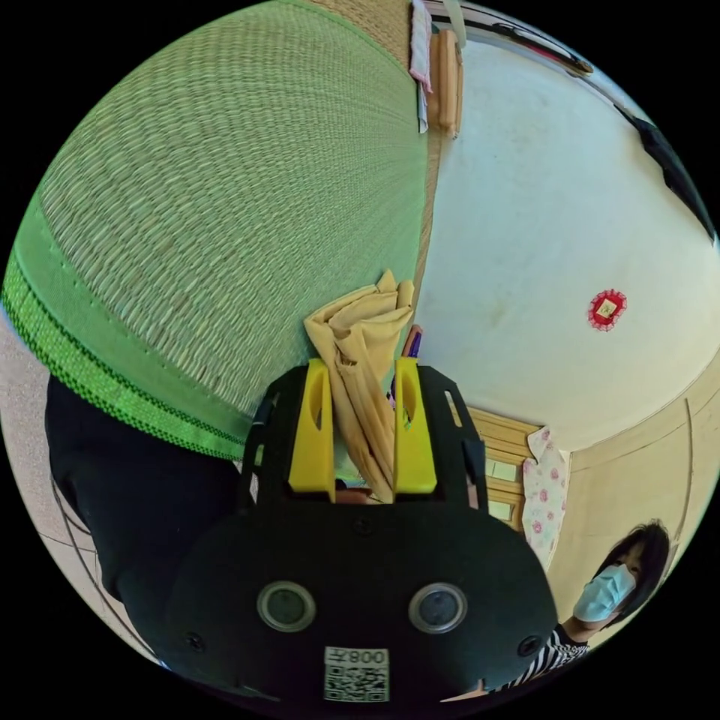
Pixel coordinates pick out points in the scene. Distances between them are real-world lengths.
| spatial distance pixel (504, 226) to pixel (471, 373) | 157 cm |
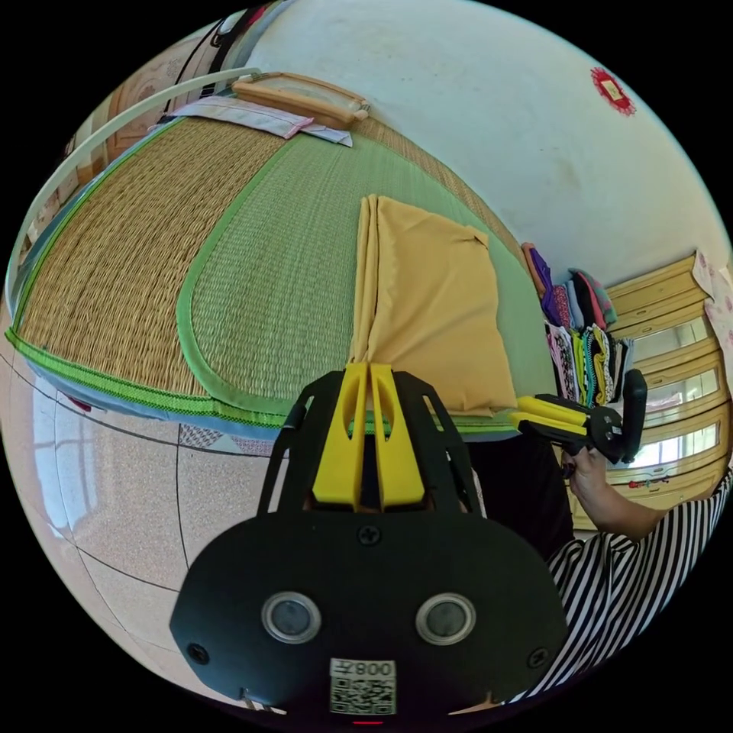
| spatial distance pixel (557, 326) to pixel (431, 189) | 139 cm |
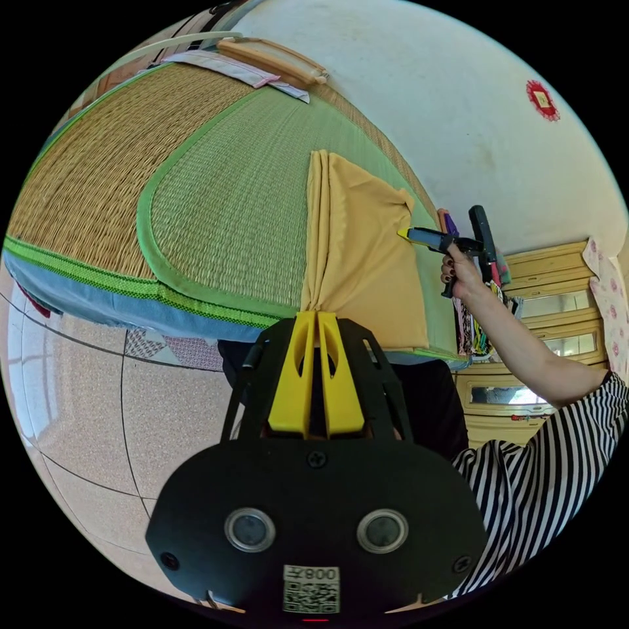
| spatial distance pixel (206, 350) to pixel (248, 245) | 79 cm |
